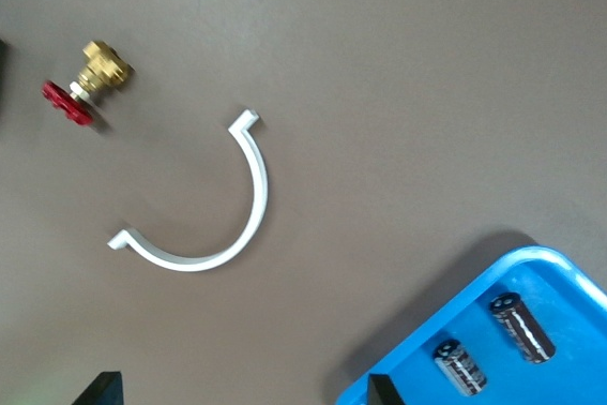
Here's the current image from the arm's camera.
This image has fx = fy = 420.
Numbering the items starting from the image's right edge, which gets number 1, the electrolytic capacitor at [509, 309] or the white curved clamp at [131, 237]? the electrolytic capacitor
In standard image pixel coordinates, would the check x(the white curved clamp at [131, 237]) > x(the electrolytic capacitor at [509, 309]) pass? no
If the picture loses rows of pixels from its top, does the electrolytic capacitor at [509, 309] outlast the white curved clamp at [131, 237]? yes
